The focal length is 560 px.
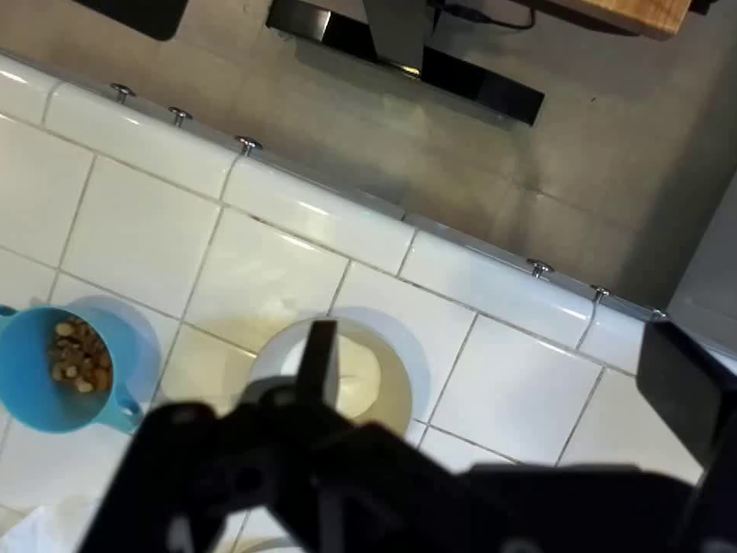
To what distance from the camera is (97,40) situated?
1.392m

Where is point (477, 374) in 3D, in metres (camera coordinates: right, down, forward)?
(0.090, 0.081, 0.464)

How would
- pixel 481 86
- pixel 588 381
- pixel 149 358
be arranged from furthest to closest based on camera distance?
pixel 481 86 → pixel 149 358 → pixel 588 381

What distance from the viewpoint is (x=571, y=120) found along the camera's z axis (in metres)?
1.316

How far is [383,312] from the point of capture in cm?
46.5

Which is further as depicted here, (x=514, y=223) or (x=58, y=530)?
(x=514, y=223)

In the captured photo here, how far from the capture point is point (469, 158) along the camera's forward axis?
1.349 metres

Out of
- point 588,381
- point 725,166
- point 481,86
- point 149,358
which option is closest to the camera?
point 588,381

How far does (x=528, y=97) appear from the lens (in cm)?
120.4

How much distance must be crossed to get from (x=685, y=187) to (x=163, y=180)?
125.3 centimetres

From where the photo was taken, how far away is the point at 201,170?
1.505ft

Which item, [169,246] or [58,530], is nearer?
[169,246]

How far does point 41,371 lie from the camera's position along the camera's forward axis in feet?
1.515

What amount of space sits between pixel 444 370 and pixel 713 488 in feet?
1.276

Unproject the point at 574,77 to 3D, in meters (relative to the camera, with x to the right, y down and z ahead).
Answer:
(0.483, -0.467, 1.304)

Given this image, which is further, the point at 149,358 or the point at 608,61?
the point at 608,61

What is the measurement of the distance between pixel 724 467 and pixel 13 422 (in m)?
0.567

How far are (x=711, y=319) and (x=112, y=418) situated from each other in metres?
1.071

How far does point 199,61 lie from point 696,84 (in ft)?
3.850

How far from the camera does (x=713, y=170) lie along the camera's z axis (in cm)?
129.6

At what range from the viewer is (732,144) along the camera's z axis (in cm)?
128.5

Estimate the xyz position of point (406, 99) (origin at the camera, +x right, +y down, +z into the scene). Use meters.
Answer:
(0.091, -0.423, 1.343)

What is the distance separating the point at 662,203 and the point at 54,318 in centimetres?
130.0
